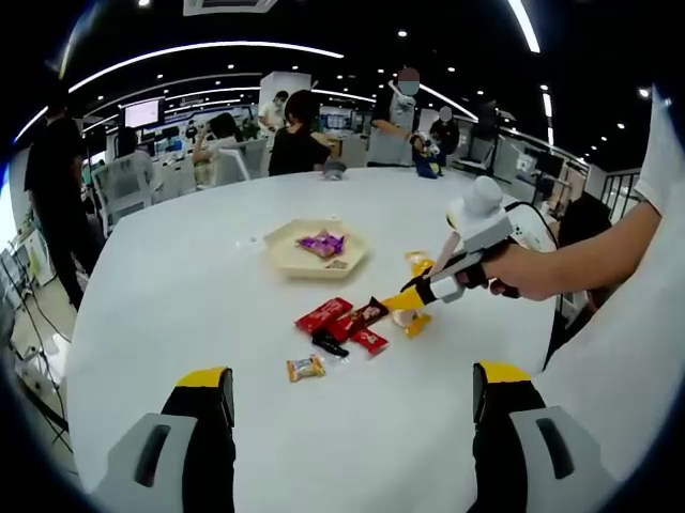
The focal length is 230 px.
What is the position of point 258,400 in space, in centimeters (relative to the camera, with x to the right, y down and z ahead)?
(-10.0, 15.2, 20.3)

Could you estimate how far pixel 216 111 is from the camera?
4.202 meters

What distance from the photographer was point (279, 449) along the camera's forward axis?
16.0 centimetres

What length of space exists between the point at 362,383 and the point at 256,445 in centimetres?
14.2

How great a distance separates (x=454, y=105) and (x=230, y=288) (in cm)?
644.3

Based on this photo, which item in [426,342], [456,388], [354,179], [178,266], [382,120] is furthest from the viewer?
[382,120]

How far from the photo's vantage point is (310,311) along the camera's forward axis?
1.072 ft

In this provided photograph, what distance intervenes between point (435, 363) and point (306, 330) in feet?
0.578

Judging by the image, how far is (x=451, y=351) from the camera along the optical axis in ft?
0.920

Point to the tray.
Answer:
[282, 257]

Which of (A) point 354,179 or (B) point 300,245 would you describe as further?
(A) point 354,179

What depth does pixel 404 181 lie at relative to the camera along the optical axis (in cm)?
112.8

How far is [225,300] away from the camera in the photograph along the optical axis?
323 millimetres

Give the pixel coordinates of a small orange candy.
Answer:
[305,368]

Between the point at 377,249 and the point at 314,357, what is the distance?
0.299 meters

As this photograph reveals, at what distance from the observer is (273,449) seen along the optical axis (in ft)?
0.521

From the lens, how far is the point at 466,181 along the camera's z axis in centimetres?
150.5

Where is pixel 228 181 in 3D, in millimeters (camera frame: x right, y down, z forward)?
(-617, -418, 993)

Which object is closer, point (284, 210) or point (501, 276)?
point (501, 276)
